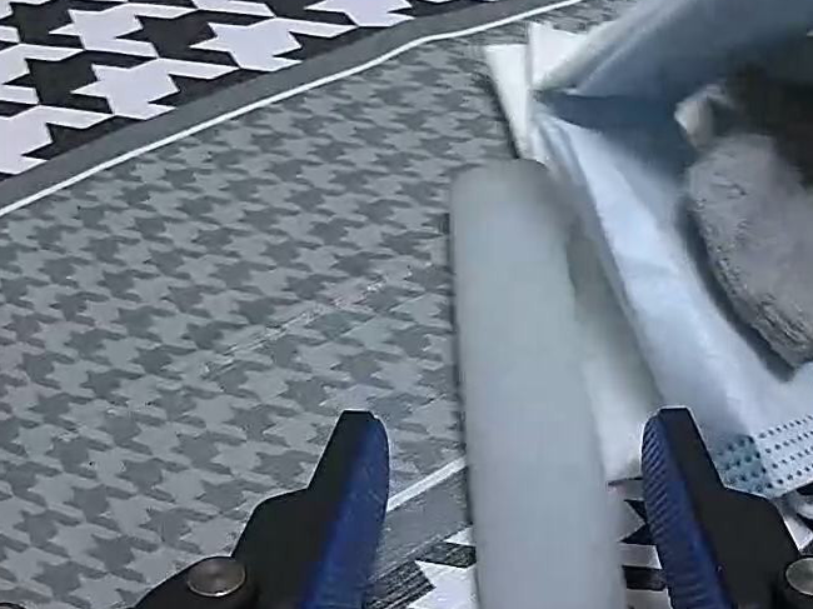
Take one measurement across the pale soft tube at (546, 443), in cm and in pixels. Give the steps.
Physical span: about 2.3 cm
Edges: (466, 454), (594, 437)
Span in the image = sqrt((594 - 466)^2 + (454 - 437)^2) = 129 px
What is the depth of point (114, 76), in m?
0.186
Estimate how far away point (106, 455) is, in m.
0.122
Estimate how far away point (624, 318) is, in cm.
14.8
